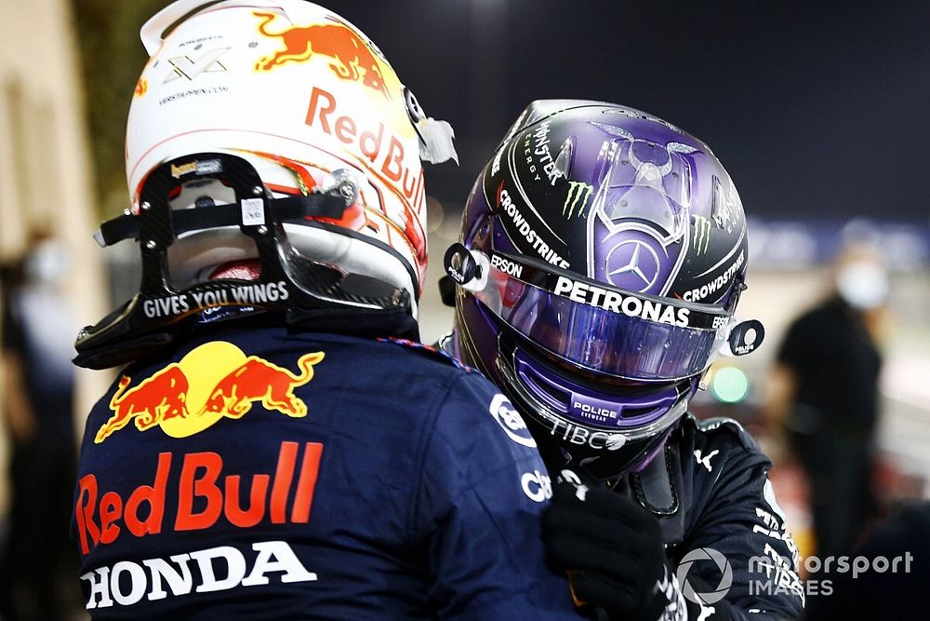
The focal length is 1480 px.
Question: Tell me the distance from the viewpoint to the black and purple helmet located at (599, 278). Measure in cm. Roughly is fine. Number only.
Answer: 122

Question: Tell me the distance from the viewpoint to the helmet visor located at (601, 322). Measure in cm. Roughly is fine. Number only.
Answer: 121

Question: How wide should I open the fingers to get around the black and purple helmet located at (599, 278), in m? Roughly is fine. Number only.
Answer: 0.25

